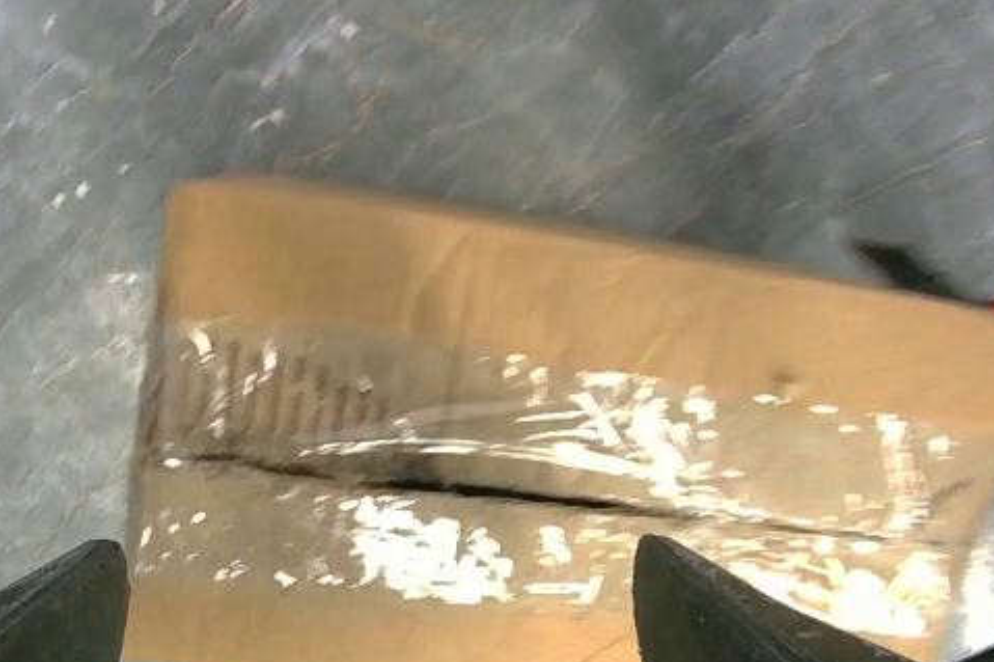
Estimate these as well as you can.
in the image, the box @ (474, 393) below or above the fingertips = above
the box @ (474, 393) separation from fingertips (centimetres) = 3.8
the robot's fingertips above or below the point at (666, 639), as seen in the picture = above
